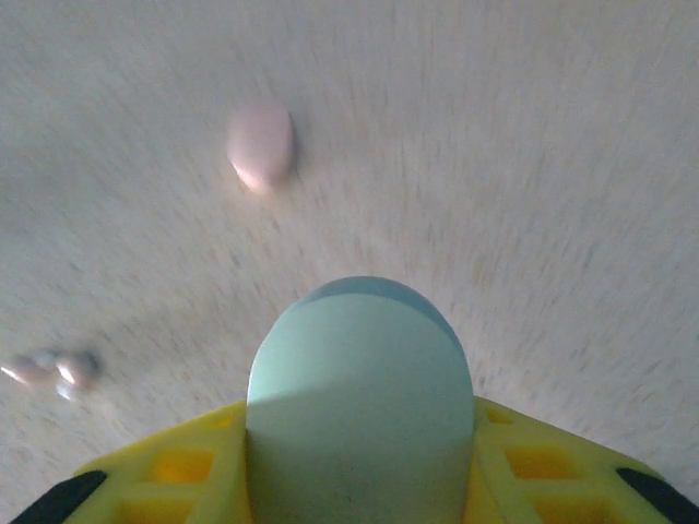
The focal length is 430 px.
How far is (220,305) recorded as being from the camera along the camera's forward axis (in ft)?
0.890

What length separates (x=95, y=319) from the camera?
0.909ft

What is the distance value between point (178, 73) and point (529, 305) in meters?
0.307

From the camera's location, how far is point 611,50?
29.6 centimetres

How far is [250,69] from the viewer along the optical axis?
32.5cm

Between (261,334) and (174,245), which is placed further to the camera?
(174,245)

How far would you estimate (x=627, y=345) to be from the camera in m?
0.238

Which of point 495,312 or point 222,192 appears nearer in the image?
point 495,312

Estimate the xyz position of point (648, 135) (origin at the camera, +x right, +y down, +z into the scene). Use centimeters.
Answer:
(19.3, -8.5, 27.4)

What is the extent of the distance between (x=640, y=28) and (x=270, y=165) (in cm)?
27.7

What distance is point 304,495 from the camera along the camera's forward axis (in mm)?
72

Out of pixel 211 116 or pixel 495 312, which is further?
pixel 211 116

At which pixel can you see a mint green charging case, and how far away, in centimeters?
(360, 404), 7.2 centimeters

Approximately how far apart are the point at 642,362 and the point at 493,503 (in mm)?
230

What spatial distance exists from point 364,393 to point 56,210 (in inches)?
12.76

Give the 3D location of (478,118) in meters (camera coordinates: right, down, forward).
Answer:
(0.087, -0.101, 0.291)

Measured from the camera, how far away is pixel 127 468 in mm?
63

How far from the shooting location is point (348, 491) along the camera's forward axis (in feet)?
0.235
